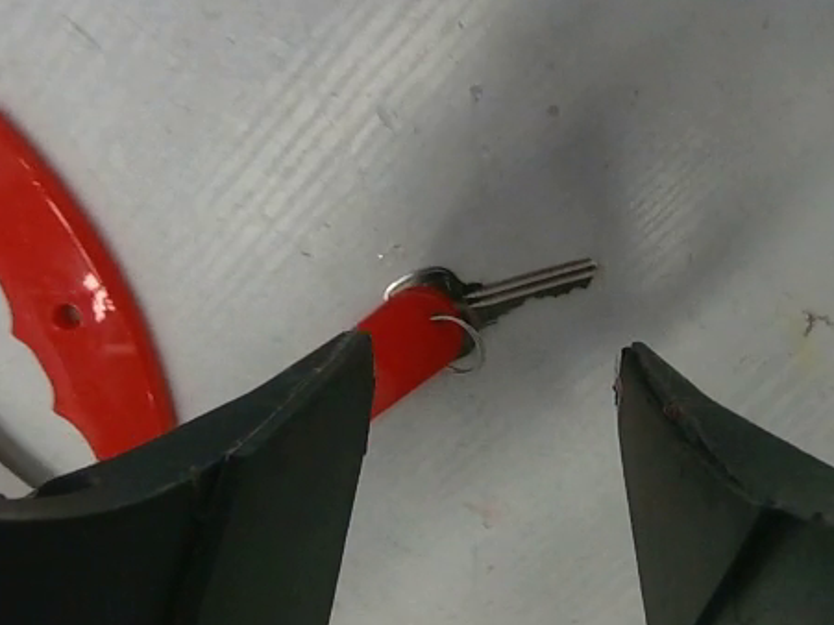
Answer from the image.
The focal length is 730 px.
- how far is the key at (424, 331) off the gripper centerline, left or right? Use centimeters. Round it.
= left: 2
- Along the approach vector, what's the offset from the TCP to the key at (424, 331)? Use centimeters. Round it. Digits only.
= 2
